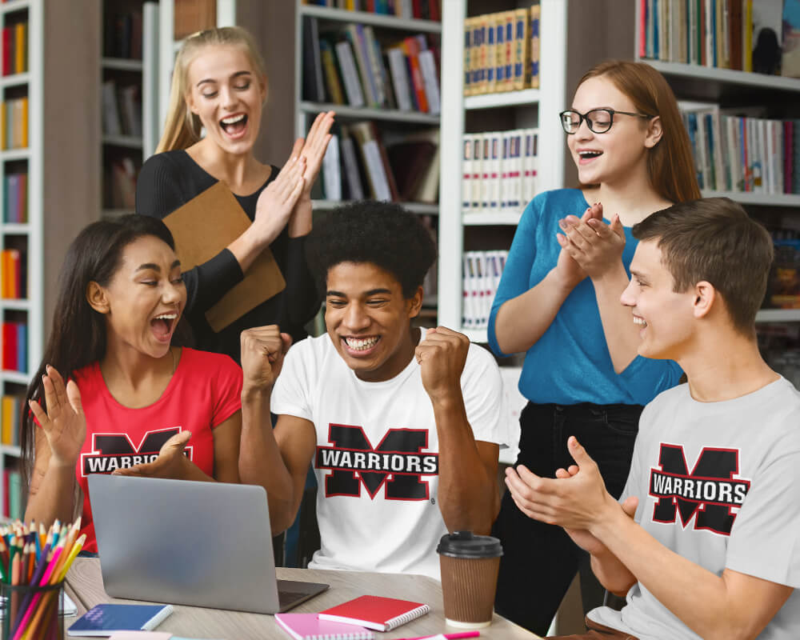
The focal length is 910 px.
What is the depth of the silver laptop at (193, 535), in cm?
129.8
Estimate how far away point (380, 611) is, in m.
1.278
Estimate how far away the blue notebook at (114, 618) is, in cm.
125.3
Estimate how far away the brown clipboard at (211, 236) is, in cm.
222.7
